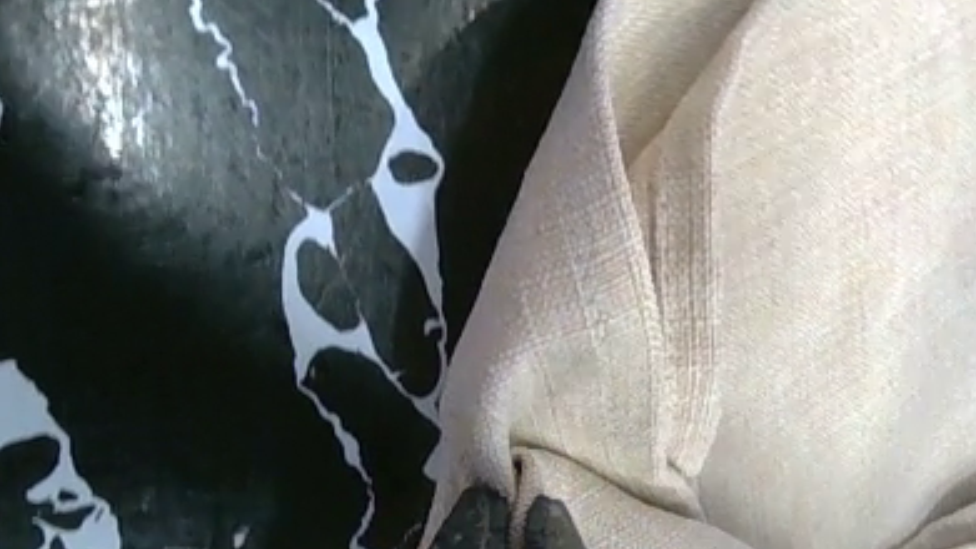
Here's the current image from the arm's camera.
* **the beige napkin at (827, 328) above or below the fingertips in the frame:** above
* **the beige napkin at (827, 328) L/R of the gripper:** right
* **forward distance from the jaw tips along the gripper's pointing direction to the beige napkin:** 5.5 cm
